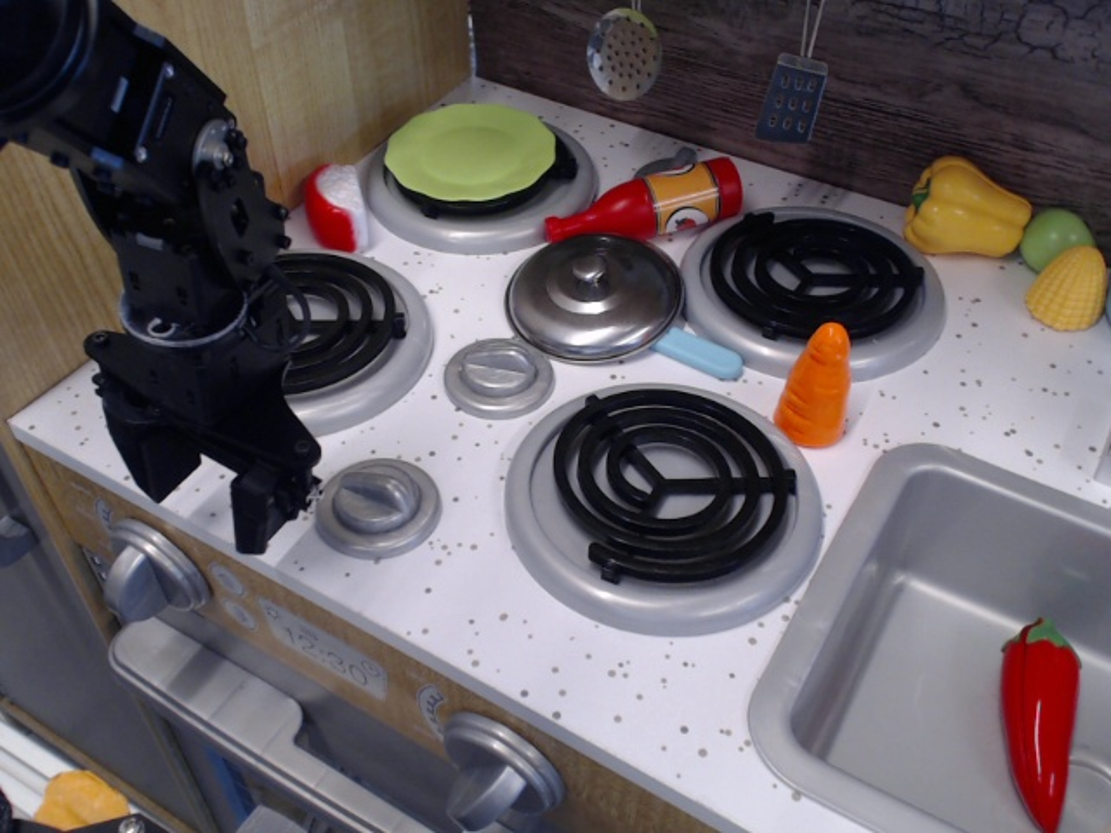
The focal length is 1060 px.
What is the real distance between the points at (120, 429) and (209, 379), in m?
0.06
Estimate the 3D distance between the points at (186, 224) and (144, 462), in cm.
12.6
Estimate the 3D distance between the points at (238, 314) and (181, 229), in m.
0.04
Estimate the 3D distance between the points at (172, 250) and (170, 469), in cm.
13.9
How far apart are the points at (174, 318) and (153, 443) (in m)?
0.09
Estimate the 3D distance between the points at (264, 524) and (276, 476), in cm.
2.2
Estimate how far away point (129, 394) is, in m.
0.39
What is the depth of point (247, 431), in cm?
36.8
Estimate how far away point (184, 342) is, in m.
0.33
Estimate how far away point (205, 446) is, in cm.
38.8
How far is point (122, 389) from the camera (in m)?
0.39
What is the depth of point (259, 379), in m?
0.38
